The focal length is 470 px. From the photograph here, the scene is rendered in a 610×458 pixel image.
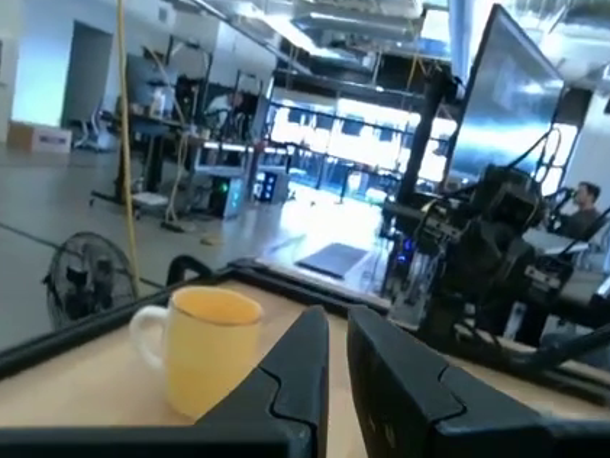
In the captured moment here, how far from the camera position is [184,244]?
4056 mm

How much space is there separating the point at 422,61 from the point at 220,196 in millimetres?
2579

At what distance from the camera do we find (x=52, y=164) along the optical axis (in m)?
5.507

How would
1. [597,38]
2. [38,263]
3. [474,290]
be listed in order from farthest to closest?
[597,38]
[38,263]
[474,290]

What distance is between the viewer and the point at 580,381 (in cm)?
70.3

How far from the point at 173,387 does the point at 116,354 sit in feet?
0.384

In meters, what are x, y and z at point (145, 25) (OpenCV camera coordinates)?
(-1.732, -2.207, 5.054)

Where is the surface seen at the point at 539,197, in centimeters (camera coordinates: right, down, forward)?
(29.3, -3.9, 59.4)

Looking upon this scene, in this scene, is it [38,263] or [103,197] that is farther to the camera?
[103,197]

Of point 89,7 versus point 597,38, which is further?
point 89,7

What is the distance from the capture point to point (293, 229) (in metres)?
4.729

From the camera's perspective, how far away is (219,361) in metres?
0.405

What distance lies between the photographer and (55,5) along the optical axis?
535.9 cm

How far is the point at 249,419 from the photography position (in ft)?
0.191

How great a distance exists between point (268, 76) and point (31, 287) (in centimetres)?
366.5

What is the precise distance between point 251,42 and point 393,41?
1573 millimetres

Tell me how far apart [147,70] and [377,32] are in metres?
2.480

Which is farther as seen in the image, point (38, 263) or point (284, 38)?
point (284, 38)

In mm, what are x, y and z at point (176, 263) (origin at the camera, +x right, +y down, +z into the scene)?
(-217, 57, 780)

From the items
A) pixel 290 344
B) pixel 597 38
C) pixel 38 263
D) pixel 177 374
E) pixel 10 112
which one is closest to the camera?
pixel 290 344

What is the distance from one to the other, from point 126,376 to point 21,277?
2.730 m

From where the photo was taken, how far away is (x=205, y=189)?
194.88 inches

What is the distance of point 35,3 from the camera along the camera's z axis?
17.226ft
